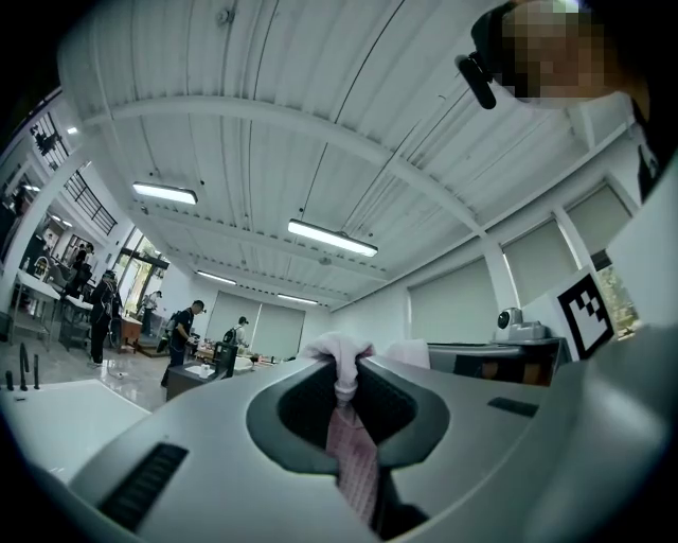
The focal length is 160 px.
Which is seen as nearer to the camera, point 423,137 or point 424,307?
point 423,137

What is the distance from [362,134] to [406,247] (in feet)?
5.919

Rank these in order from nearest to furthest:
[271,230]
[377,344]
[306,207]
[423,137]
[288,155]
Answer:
[423,137] → [288,155] → [306,207] → [271,230] → [377,344]

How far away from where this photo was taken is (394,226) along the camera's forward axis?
6.946 feet

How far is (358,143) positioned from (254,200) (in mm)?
1535

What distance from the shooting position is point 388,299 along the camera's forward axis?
3402 millimetres

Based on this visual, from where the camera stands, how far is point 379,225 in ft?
6.997

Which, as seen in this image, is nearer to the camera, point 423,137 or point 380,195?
point 423,137

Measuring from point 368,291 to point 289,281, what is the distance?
6.939 ft

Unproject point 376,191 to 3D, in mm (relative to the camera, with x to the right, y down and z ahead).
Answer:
(381, -914, 1668)

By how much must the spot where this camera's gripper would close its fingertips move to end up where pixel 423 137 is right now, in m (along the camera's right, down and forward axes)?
(0.696, -1.239, 0.956)

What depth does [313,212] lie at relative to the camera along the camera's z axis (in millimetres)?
2036

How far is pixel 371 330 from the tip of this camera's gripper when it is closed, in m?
3.778

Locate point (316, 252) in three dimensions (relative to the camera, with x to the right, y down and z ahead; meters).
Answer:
(-0.466, -0.349, 2.789)

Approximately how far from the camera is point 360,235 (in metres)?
2.384

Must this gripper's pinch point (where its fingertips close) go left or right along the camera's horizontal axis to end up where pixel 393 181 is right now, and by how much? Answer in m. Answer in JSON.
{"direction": "right", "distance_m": 0.533}

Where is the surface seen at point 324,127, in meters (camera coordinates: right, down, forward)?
(-0.140, -1.133, 0.996)

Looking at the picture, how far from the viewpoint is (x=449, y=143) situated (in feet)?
3.443

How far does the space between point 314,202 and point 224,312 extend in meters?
4.795

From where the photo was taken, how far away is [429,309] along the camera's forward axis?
2.518 meters

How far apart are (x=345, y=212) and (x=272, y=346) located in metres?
4.710

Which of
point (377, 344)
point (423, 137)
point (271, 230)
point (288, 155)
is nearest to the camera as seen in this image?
point (423, 137)

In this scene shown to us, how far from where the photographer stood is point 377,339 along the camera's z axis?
10.769 ft

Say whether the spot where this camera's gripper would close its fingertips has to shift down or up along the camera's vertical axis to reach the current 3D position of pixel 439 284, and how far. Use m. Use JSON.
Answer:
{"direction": "down", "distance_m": 0.151}

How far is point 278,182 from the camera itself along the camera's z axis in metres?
1.645

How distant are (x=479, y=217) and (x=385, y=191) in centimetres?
129.8

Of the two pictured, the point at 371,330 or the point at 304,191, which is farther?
the point at 371,330
